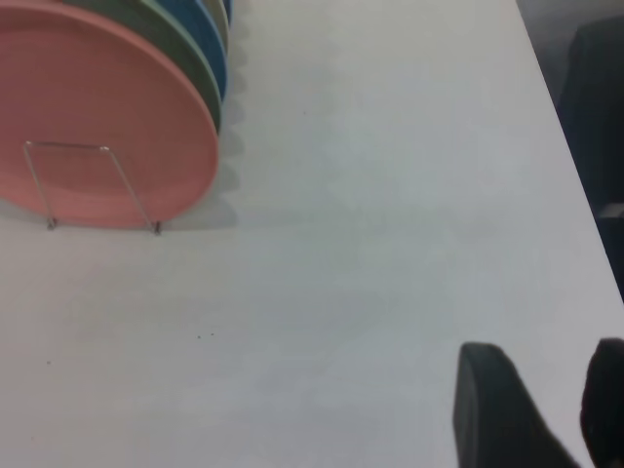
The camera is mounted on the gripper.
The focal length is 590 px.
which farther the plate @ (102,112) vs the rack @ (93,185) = rack
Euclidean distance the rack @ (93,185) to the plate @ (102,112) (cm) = 8.3
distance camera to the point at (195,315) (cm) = 44.7
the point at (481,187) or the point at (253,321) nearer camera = point at (253,321)
